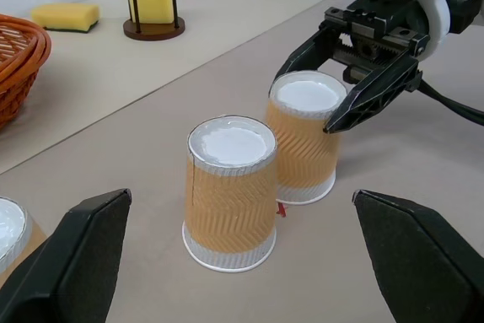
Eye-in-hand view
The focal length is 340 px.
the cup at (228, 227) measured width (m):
0.05
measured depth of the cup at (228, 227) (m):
0.20
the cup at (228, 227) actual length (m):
0.10
